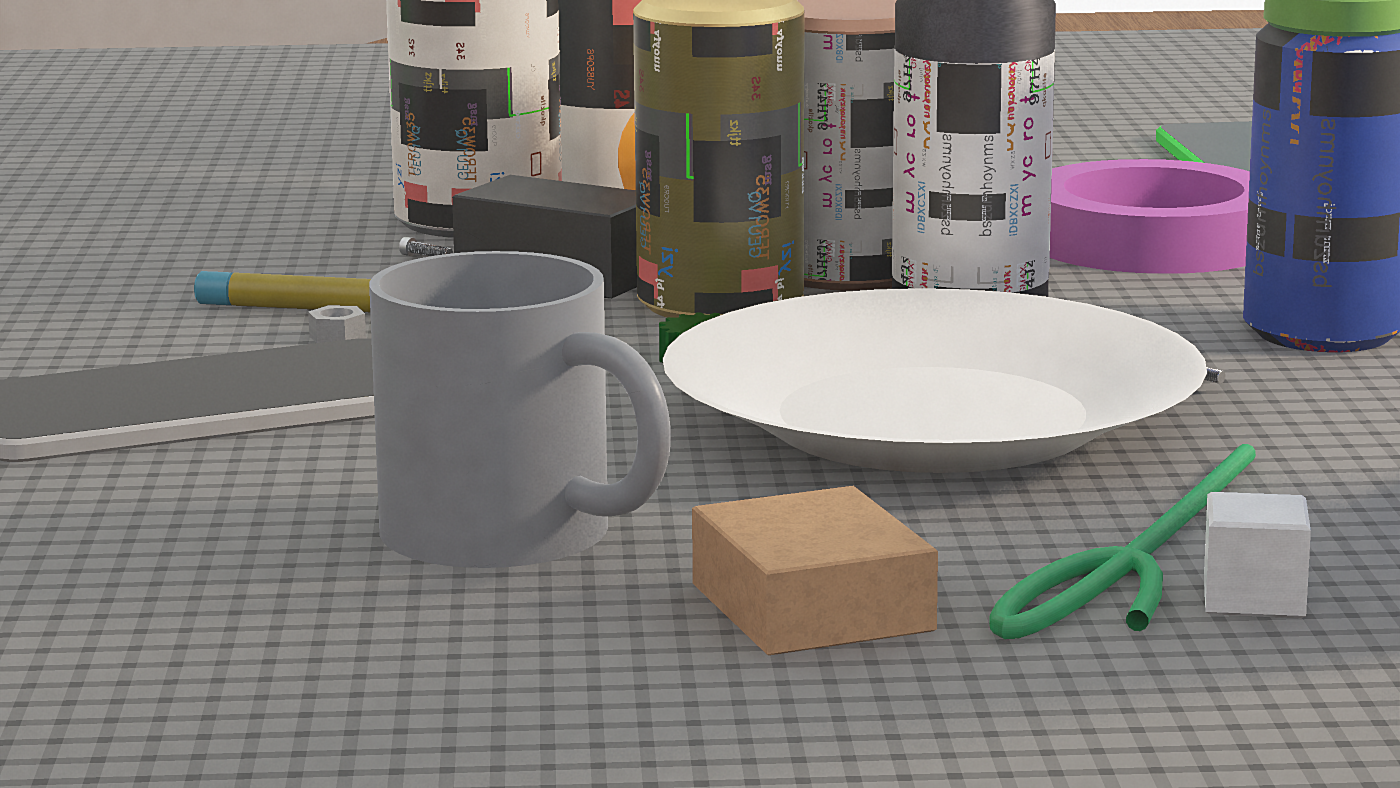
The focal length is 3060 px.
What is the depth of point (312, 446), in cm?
104.4
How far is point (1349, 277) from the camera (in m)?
1.13
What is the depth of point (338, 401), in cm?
106.7
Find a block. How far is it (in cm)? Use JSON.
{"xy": [1256, 555], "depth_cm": 87.9}
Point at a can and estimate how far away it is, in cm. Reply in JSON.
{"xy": [718, 153], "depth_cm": 116.3}
